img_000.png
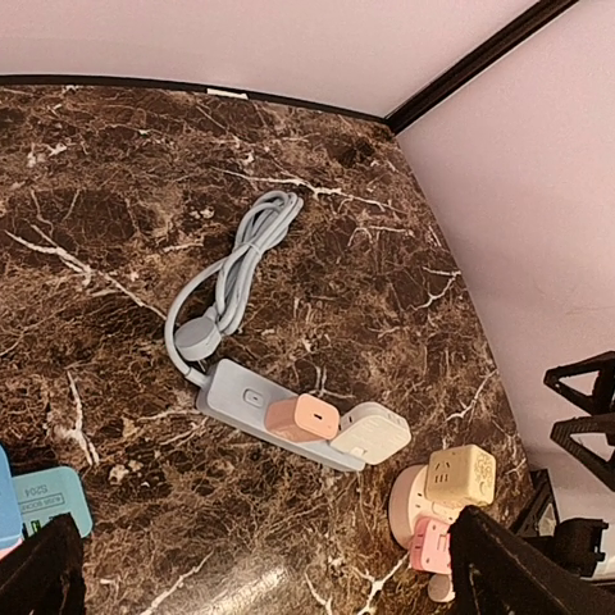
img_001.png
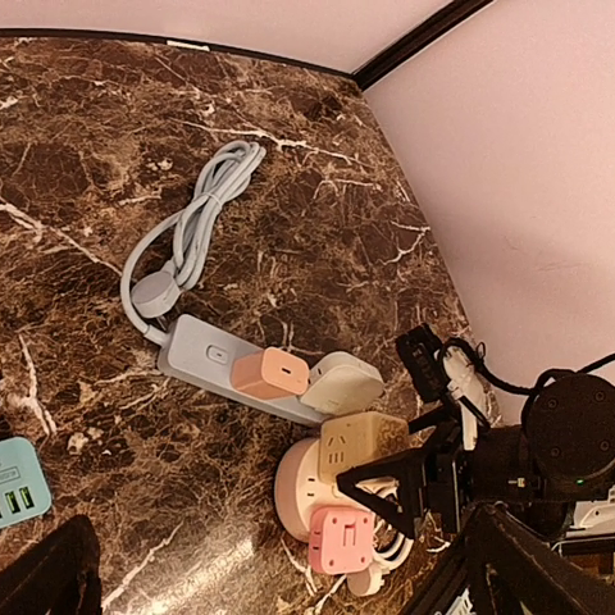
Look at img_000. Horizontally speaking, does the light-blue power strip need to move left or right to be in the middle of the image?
right
